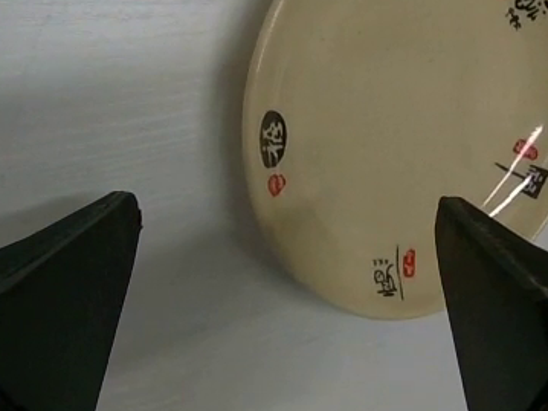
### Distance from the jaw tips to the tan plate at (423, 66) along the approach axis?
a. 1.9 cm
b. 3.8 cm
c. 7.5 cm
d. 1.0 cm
c

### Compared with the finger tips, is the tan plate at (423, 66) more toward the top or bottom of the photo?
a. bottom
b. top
b

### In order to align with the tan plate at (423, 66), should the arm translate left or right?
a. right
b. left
a

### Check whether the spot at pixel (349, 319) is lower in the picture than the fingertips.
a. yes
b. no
a

